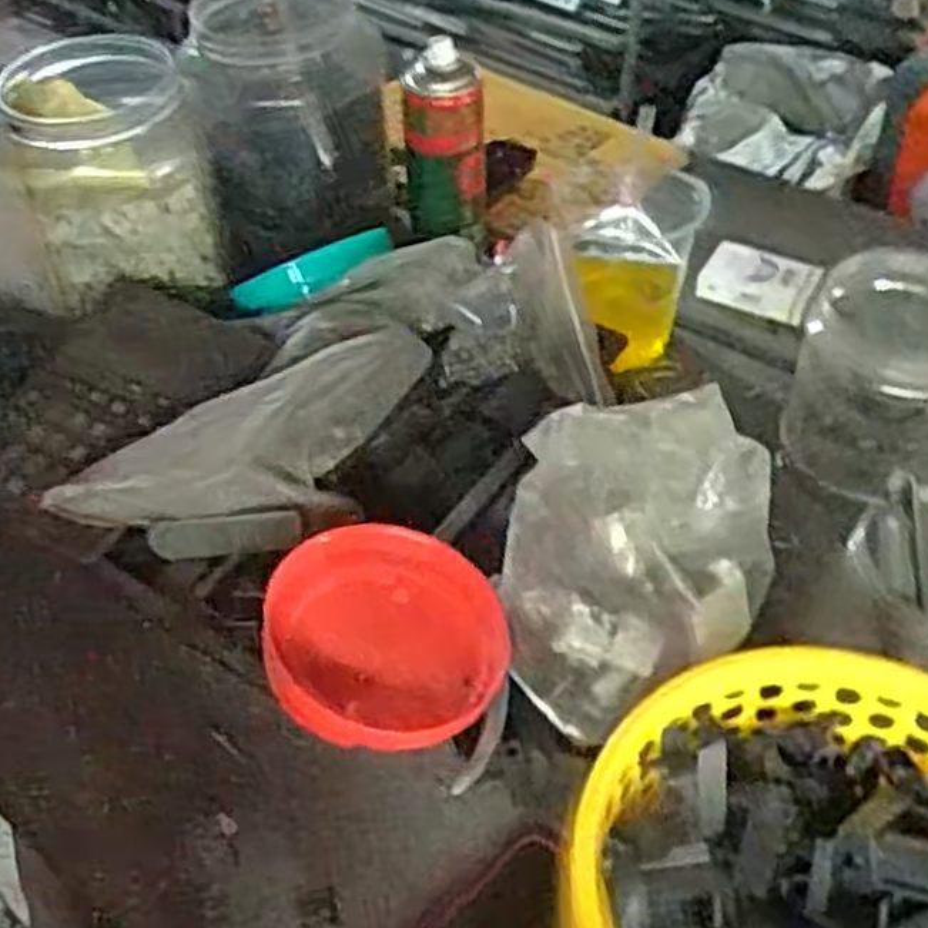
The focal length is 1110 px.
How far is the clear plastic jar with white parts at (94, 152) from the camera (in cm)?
83.5
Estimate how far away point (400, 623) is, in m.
0.624
